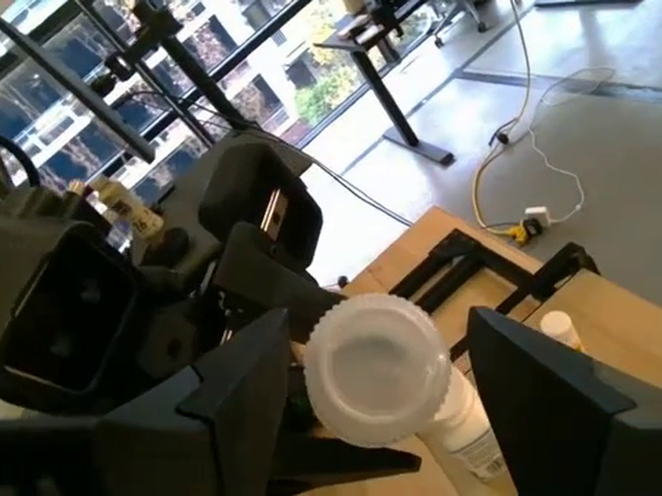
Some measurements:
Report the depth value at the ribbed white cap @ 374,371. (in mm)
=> about 98 millimetres
